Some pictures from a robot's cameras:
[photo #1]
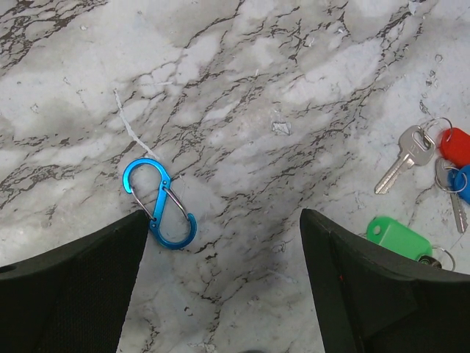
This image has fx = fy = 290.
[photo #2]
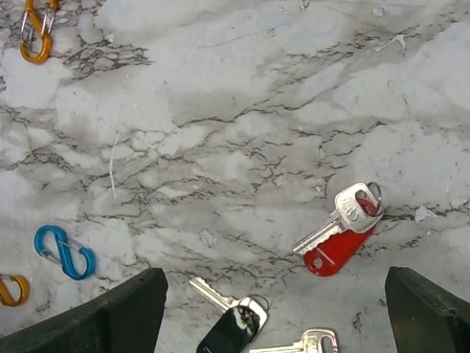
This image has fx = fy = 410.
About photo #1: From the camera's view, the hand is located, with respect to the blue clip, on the right.
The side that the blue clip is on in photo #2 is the left.
